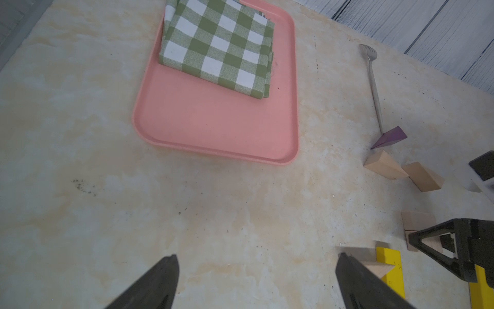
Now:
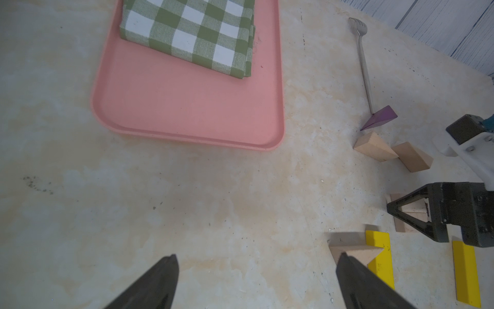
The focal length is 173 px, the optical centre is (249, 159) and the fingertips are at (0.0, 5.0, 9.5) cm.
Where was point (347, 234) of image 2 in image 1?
[358, 249]
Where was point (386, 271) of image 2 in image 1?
[397, 289]
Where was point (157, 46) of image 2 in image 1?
[188, 70]
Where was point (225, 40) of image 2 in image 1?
[247, 65]
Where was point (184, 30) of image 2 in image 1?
[212, 57]
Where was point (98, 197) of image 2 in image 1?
[132, 200]
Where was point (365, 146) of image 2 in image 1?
[376, 165]
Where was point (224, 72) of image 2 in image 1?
[245, 93]
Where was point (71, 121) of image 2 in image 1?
[114, 133]
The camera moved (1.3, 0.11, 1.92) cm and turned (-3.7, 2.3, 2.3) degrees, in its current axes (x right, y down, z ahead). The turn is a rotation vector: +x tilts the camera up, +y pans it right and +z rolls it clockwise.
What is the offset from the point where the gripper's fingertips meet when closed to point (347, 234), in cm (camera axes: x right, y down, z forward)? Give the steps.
In image 1: (358, 249)
Lens distortion: small
Corrected for the turn = (358, 249) rotated by (3.7, -2.3, -2.3) degrees = (349, 229)
Shift in y = 229 − 234 = -5 px, too small to triangulate
Depth ≈ 24.4 cm
Right of the camera ≈ 13.8 cm
Down from the camera ≈ 9.9 cm
From the fingertips = (right, down, depth) − fingertips = (13.8, 9.9, 24.4) − (0.0, 5.0, 9.5) = (13.8, 4.9, 14.9) cm
Between the fingers? no
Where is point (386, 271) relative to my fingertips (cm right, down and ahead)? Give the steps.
In image 1: (397, 289)
Lens distortion: small
Corrected for the turn = (397, 289) rotated by (3.7, -2.3, -2.3) degrees = (384, 263)
Shift in y = 263 − 271 = -8 px, too small to triangulate
Depth ≈ 23.0 cm
Right of the camera ≈ 18.2 cm
Down from the camera ≈ 13.9 cm
From the fingertips = (right, down, depth) − fingertips = (18.2, 13.9, 23.0) − (0.0, 5.0, 9.5) = (18.2, 8.9, 13.5) cm
Between the fingers? no
